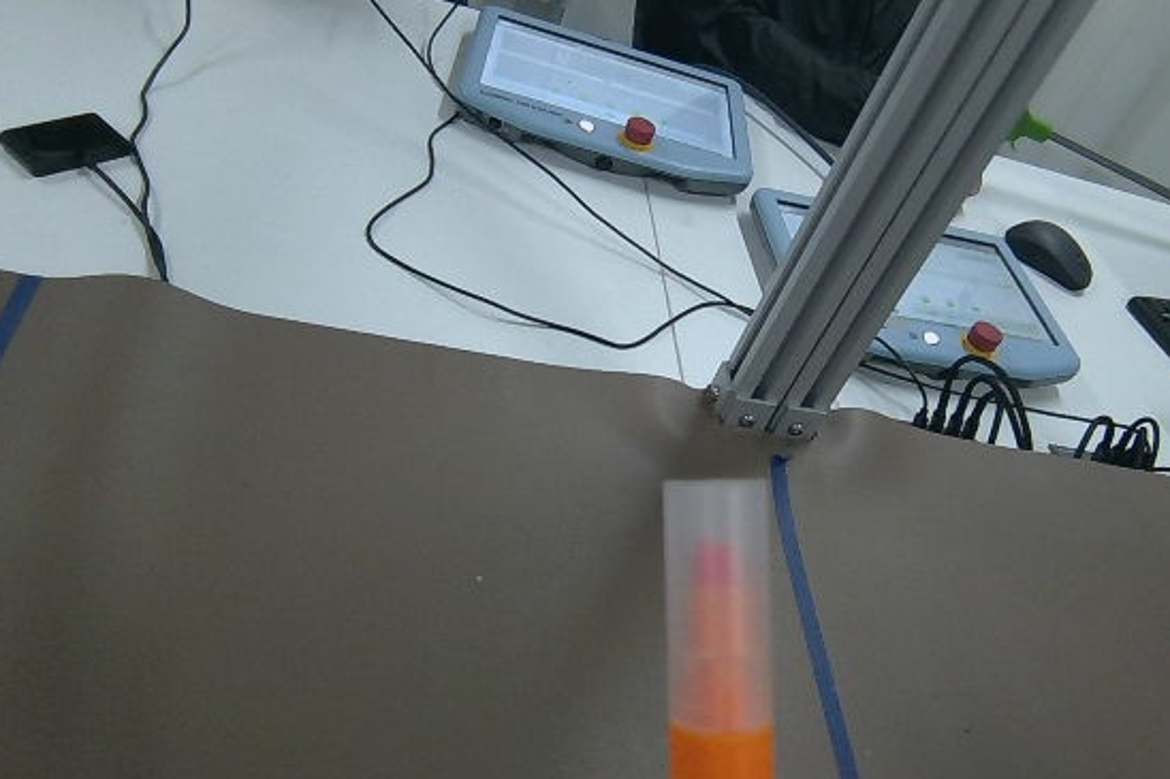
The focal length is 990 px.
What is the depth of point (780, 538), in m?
0.542
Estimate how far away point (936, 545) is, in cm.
57.9
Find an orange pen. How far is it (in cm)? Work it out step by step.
Location: (712, 517)
Edges: (672, 700), (770, 698)
Span in the image = √((770 − 672)² + (700 − 698)²) = 98 px
True span ≈ 1.4 cm
Depth = focal length × true span / span in the image = 990 × 1.4 / 98 = 14.1 cm
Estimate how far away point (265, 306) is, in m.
0.685
